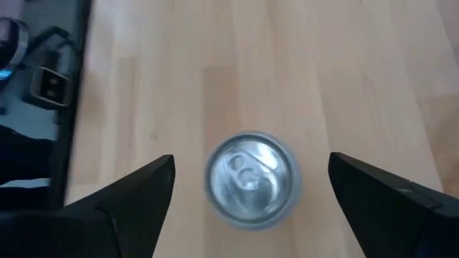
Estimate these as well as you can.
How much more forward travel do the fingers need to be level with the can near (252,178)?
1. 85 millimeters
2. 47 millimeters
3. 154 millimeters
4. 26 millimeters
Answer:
4.
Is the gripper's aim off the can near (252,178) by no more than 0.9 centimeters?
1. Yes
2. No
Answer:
2.
